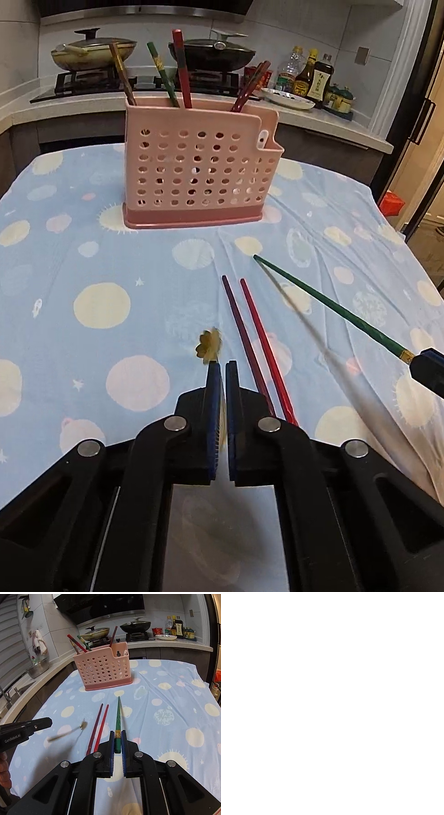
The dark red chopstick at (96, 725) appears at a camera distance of 26 cm.
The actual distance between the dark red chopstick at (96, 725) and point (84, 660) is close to 21 cm.
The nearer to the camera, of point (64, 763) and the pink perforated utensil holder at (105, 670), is point (64, 763).
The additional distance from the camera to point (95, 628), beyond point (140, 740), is 94 cm.
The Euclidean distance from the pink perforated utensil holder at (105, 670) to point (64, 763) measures 32 cm.
